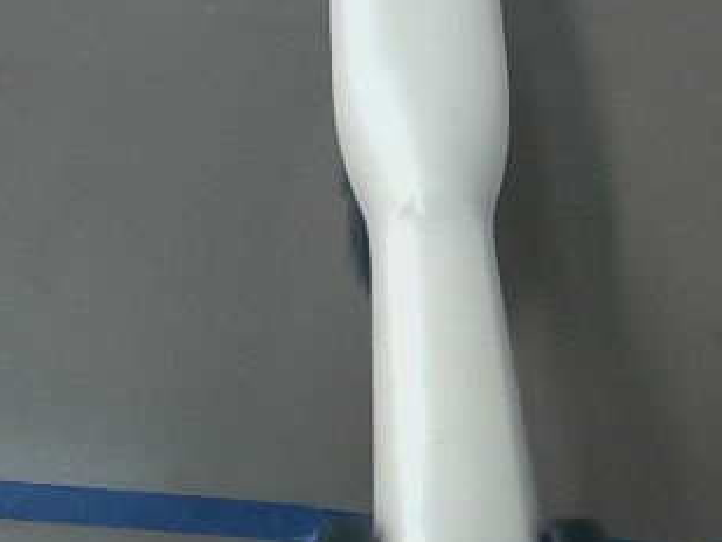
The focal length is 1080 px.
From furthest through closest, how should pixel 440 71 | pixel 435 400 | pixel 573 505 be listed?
pixel 573 505
pixel 440 71
pixel 435 400

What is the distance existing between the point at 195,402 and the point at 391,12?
0.441 feet

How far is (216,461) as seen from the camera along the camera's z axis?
12.10 inches

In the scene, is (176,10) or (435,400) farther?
(176,10)

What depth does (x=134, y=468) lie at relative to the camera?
12.09 inches

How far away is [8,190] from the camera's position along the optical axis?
12.80 inches

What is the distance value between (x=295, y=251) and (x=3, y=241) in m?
0.086

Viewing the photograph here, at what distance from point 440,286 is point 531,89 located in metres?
0.161

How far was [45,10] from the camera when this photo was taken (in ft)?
1.109

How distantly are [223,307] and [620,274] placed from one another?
0.117m

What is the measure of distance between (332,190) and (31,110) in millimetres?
96

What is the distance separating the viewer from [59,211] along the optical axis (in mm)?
324

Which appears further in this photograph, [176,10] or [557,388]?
[176,10]

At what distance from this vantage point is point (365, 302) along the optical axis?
317 millimetres

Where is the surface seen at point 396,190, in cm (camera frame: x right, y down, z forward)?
(0.7, -1.5, 20.6)

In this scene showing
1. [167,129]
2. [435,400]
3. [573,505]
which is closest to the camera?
[435,400]

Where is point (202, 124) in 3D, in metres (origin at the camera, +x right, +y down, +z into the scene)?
(-0.049, -0.045, 0.330)

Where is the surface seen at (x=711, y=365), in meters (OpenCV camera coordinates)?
(0.101, 0.027, 0.314)

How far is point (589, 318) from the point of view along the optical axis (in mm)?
316

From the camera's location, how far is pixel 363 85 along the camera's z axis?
8.76 inches

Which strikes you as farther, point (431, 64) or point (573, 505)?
point (573, 505)

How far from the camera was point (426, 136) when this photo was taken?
210mm

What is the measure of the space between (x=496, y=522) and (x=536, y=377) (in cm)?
16.3
